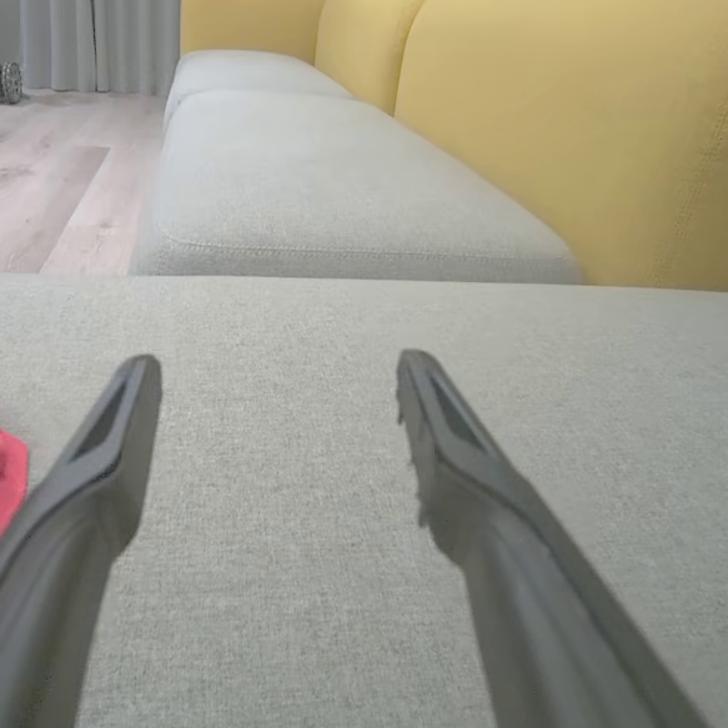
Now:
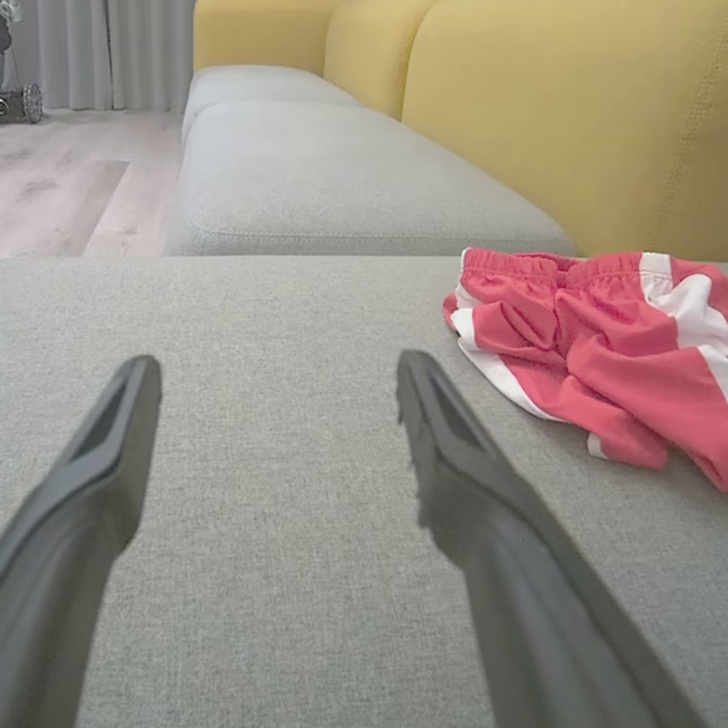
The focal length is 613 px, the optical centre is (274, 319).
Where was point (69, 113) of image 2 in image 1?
[50, 94]
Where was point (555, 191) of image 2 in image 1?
[558, 202]
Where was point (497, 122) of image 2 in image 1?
[497, 124]
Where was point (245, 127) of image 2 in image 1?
[227, 120]
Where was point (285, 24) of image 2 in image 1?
[276, 8]
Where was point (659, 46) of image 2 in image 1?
[682, 50]
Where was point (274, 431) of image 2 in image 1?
[226, 544]
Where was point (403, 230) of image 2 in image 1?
[395, 245]
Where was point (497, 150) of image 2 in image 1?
[496, 153]
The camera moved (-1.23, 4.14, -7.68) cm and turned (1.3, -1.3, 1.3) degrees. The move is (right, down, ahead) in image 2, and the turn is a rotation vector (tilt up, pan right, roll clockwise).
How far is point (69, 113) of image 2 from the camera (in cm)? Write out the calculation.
Same point in image 1: (50, 94)
Lens distortion: small
Without the rotation = (50, 94) rotated by (-1.3, 1.3, -1.3) degrees = (63, 116)
Disparity in x = 63 - 69 = -6 px, too small to triangulate
Depth ≈ 350.7 cm
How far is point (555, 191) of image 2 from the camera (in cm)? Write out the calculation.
Same point in image 1: (558, 202)
Lens distortion: small
Without the rotation = (558, 202) rotated by (-1.3, 1.3, -1.3) degrees = (571, 209)
Disparity in y = 209 - 191 = 18 px
Pixels from centre = 209 - 319 = -110 px
Depth = (focal length × move down - pixels from centre × move ahead) / disparity = (613 × 4.14 - (-110) × (-7.68)) / 18 = (2537.82 - 844.8) / 18 = 1693.02 / 18 = 94.1 cm
